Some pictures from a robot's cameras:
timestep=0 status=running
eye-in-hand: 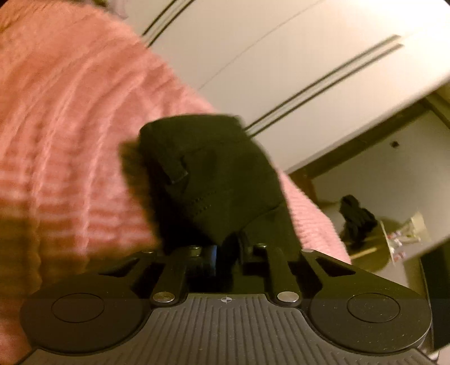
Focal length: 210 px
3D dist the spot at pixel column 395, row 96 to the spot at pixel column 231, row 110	1.131 m
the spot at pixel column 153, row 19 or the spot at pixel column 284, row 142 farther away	the spot at pixel column 284, row 142
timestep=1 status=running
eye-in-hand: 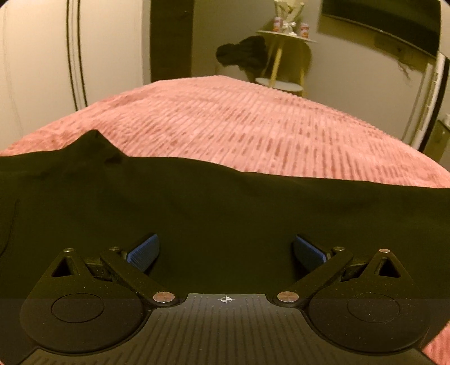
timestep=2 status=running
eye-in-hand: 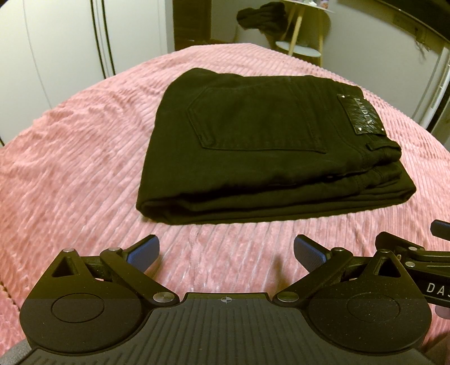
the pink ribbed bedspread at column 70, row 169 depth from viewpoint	0.228 m
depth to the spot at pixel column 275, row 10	1.289 m
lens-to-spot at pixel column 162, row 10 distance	0.945 m
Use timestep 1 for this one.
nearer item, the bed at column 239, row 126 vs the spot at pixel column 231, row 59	the bed at column 239, row 126
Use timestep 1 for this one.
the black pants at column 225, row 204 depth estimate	0.172 m
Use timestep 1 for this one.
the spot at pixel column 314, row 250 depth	0.106 m
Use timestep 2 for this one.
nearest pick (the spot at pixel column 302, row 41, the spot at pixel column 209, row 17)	the spot at pixel column 302, row 41
